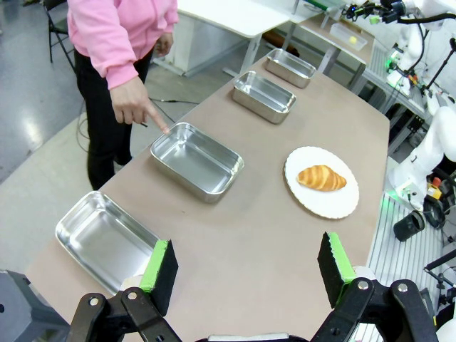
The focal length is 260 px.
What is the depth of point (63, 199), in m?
1.33
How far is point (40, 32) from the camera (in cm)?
227.0
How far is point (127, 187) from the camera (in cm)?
51.9
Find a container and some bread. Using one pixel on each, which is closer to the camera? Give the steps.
Container: pixel (186, 179), depth ≈ 50.9 cm
Bread: pixel (321, 178), depth ≈ 61.1 cm
Compare the depths: 50.9 < 61.1
Answer: container
